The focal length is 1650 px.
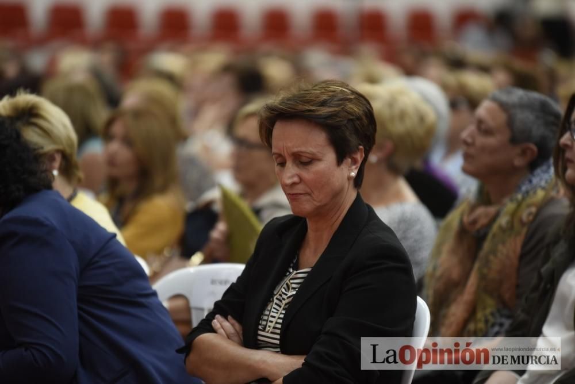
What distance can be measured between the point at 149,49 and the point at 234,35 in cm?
373

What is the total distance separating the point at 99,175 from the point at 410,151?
320cm

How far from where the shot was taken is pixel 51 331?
13.7 ft

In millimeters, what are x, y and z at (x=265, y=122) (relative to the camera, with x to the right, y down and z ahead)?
(-58, -182, 4332)

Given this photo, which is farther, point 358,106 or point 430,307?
point 430,307

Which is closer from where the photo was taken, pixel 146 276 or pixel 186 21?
pixel 146 276

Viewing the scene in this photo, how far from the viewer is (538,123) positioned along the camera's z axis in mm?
6164

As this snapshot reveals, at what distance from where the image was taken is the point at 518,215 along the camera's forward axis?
19.1ft

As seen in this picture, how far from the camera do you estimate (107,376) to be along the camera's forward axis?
451 centimetres

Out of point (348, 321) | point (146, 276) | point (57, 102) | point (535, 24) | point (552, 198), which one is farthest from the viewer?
point (535, 24)

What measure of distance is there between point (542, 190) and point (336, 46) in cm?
2118

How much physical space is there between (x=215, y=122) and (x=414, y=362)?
1042 cm

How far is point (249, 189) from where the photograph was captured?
316 inches

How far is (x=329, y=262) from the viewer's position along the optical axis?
414 cm

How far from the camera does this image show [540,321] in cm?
510

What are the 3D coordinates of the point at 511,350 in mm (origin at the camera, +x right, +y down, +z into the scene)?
(718, 509, 5281)

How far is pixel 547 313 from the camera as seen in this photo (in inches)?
200

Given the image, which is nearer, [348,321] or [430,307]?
[348,321]

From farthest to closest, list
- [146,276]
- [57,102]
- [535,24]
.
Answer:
[535,24], [57,102], [146,276]

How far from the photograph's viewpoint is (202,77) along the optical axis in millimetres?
16719

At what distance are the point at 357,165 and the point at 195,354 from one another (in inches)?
26.3

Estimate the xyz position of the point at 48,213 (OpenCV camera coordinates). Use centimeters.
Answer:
(-64, 6, 438)

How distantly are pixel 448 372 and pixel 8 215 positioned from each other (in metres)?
2.08
